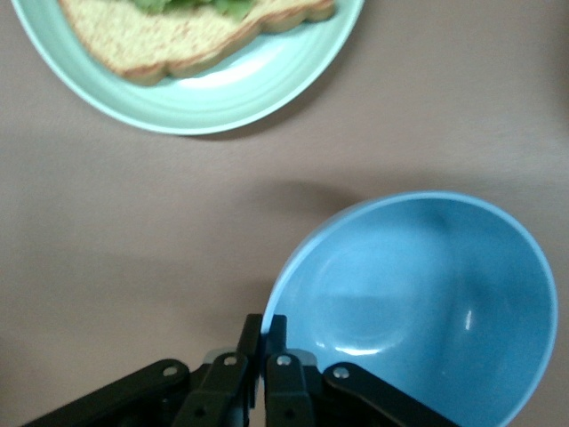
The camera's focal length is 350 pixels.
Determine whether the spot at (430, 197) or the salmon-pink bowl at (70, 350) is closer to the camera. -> not in the image
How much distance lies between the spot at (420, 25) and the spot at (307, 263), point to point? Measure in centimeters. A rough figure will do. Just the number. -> 16
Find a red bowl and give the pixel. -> not in the image
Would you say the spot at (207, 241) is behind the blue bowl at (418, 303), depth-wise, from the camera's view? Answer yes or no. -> yes
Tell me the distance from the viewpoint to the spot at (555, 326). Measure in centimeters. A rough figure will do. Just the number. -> 14
